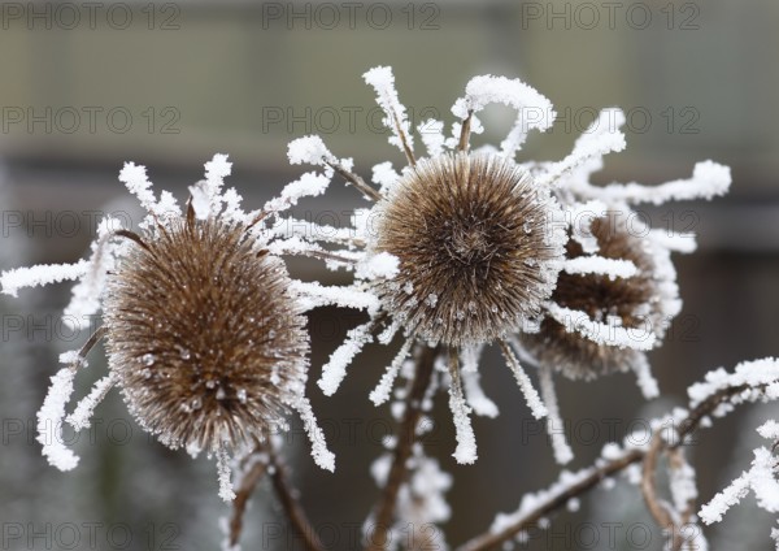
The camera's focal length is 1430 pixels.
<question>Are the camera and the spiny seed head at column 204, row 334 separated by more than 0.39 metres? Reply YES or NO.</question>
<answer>NO</answer>
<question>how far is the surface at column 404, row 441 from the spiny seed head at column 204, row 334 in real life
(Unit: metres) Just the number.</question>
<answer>0.083</answer>
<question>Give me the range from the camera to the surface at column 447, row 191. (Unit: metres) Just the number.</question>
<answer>0.309</answer>
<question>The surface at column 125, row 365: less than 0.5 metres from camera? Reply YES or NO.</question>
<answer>YES</answer>
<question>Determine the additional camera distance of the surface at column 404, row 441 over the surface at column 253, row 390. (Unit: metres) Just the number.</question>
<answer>0.063</answer>
